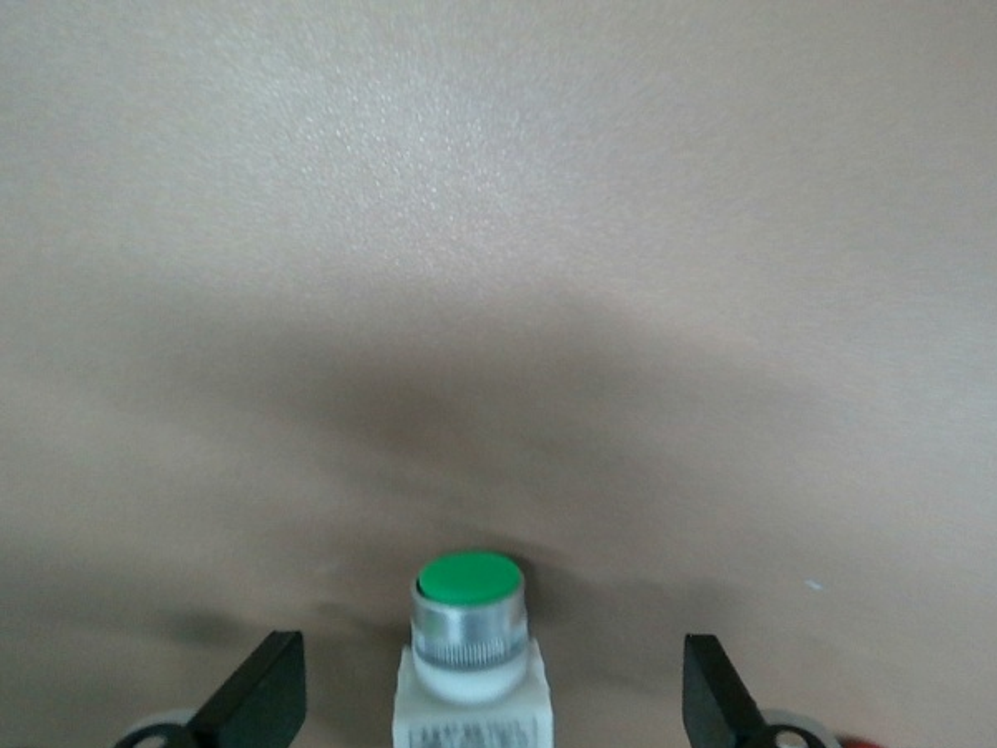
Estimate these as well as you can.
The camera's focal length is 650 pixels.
Question: Give the lateral move that would center the gripper on the green button near (462, 579). In centimetres, please.
Answer: My estimate is 0.8 centimeters to the left.

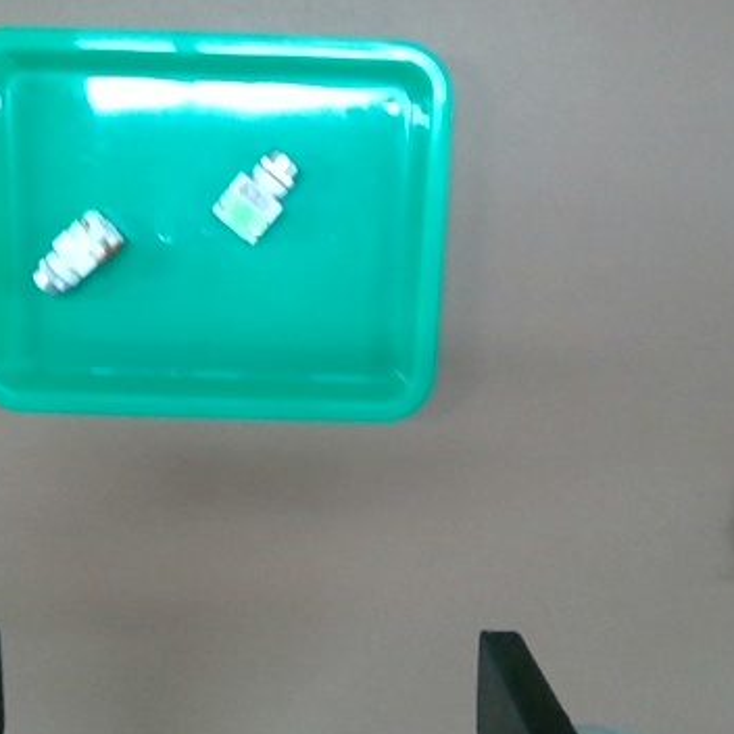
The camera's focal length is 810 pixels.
Question: Give the lateral move that would center the gripper on the green tray near (309, 324). In centimetres, please.
Answer: My estimate is 2.1 centimeters to the right.

